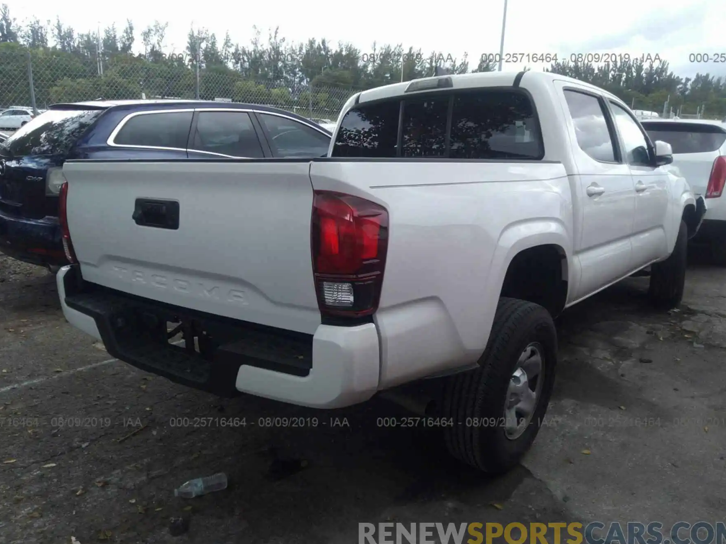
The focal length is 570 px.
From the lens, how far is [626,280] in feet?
21.1

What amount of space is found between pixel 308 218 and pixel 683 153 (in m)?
6.40

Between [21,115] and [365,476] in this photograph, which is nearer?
[365,476]

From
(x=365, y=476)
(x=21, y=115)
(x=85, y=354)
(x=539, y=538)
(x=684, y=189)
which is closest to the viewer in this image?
(x=539, y=538)

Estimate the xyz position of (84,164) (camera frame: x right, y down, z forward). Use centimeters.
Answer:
(-133, -51, 274)

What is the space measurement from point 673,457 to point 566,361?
1.24 meters

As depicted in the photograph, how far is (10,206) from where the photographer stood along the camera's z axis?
4923 mm

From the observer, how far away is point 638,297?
5.70 meters

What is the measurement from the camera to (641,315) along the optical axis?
5.12 metres

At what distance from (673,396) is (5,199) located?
544cm

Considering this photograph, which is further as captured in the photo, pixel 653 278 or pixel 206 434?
pixel 653 278

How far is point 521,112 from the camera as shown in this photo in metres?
3.29

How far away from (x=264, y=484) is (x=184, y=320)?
2.80 ft

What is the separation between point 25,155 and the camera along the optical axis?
4.81 metres

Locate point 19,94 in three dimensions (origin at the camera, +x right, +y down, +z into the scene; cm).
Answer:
(-553, -287, 928)

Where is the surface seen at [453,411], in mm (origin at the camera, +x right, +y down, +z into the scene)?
(384, 594, 2435)

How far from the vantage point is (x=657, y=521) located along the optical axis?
240 centimetres

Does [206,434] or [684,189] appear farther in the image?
[684,189]

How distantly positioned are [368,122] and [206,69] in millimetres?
9291

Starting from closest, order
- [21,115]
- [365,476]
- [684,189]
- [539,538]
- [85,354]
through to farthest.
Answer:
1. [539,538]
2. [365,476]
3. [85,354]
4. [684,189]
5. [21,115]

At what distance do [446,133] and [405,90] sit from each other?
1.40ft

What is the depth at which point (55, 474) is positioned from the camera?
2.74 meters

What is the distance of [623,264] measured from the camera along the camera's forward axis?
3919 millimetres
